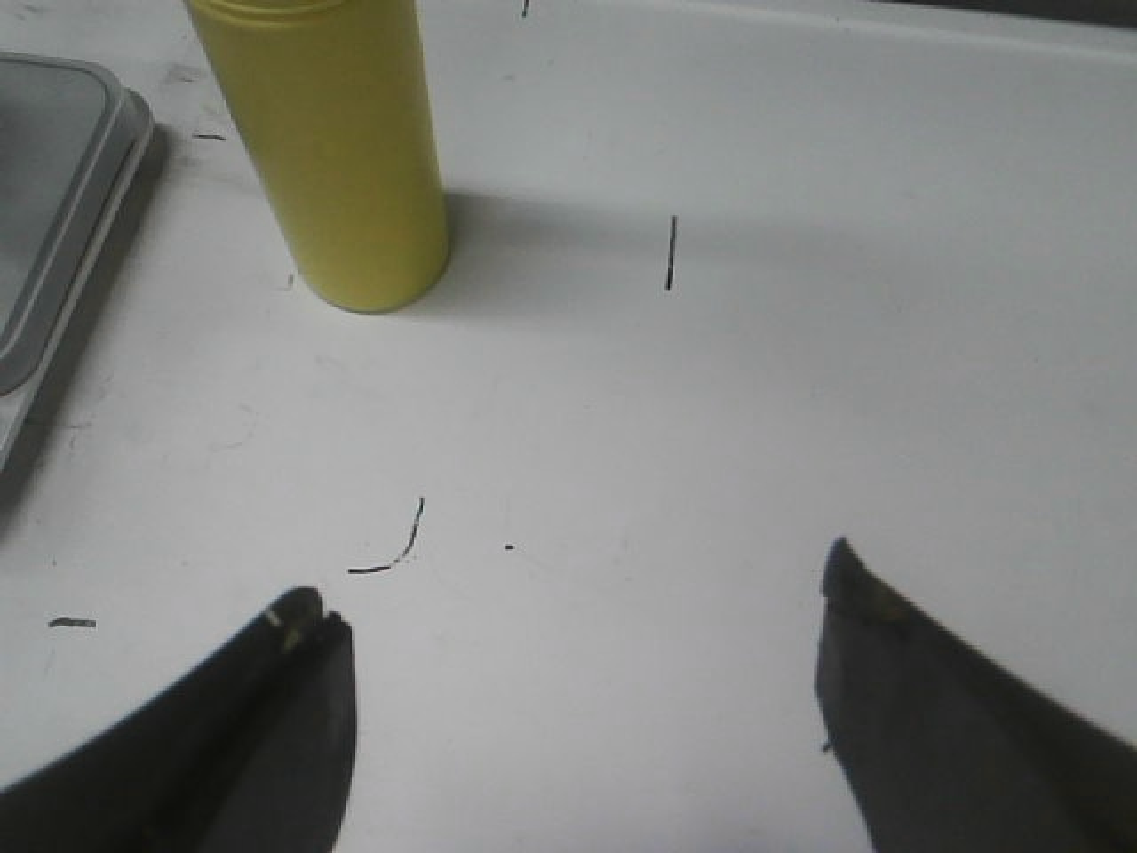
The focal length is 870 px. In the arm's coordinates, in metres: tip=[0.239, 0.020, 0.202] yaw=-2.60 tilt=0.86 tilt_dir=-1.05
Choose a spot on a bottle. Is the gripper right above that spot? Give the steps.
Bottle: at (322, 79)
Spot straight below the gripper: (577, 785)
Offset right in the image ~ -0.067 m
Offset up in the image ~ 0.168 m
Image right, in the arm's axes = (cos(yaw), sin(yaw)) = (cos(-2.60), sin(-2.60)) = (-0.857, -0.516)
Image up, in the arm's axes = (-sin(yaw), cos(yaw)) = (0.516, -0.857)
Move = offset right * image right + offset up * image up = -0.067 * (-0.857, -0.516) + 0.168 * (0.516, -0.857) = (0.144, -0.109) m
Target = tip + move = (0.239, 0.020) + (0.144, -0.109) = (0.383, -0.089) m
Length of the move = sqrt(0.144**2 + (-0.109)**2) = 0.181 m
Lined up (within 0.02 m)? 0.181 >= 0.02, so no
